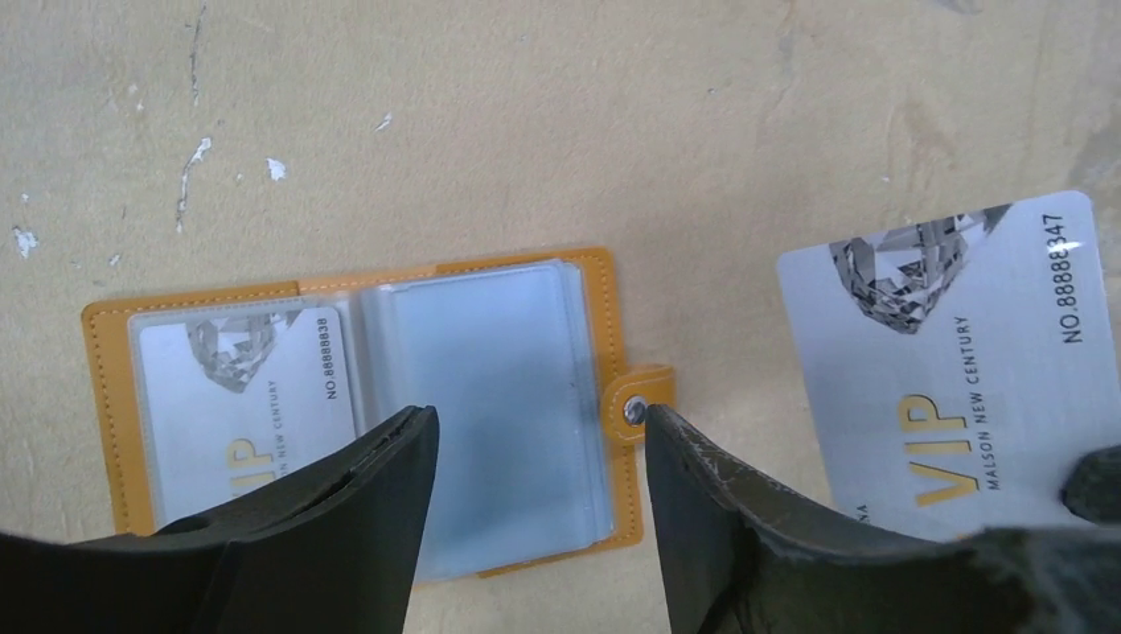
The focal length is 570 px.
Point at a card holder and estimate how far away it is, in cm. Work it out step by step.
Pixel: (480, 337)
Opposite edges: (105, 459), (673, 395)
Size in pixels = sqrt((673 - 105)**2 + (459 - 395)**2) = 572 px
Actual size ~ 17.4 cm
Depth = focal length * actual size / size in pixels = 570 * 17.4 / 572 = 17.3 cm
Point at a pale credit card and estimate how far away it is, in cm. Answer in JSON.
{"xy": [246, 412], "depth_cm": 16.6}
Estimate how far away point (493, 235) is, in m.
0.191
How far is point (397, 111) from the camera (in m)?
0.185
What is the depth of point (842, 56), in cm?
22.0
